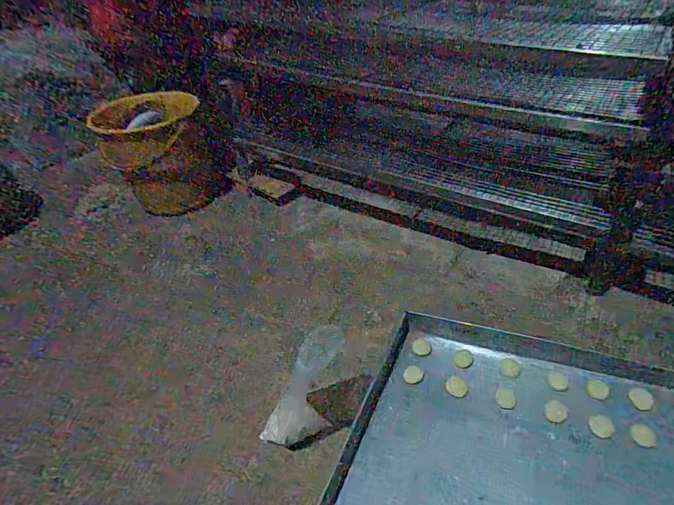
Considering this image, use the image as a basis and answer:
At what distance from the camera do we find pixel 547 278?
780 mm

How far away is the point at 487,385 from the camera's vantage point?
0.65 metres

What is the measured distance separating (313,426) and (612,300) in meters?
0.59

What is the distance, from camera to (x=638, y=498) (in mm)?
487

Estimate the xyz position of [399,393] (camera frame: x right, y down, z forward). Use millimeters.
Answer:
(106, 235, 656)

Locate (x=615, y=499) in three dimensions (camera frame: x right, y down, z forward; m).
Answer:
(0.376, 0.334, 0.497)

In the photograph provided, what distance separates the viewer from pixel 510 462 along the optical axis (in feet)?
1.85

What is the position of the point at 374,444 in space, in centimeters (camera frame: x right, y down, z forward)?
(6.0, 29.4, 60.7)

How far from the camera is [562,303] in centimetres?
75.6

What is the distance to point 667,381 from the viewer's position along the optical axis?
0.57 m

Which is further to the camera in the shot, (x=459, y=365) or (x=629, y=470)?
(x=459, y=365)

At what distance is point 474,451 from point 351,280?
37.1 centimetres

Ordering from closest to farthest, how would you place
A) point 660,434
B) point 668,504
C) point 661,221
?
point 668,504
point 660,434
point 661,221

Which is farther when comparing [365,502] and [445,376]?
[445,376]

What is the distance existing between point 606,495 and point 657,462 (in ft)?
0.29

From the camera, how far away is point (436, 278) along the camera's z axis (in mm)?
848

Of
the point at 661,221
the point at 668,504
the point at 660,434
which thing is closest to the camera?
the point at 668,504

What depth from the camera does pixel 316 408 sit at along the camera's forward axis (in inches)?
25.74

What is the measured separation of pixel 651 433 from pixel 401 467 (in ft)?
1.22

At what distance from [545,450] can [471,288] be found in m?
0.35

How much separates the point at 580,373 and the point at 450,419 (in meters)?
0.23

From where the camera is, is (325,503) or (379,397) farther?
(379,397)

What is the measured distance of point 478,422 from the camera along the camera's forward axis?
613 mm
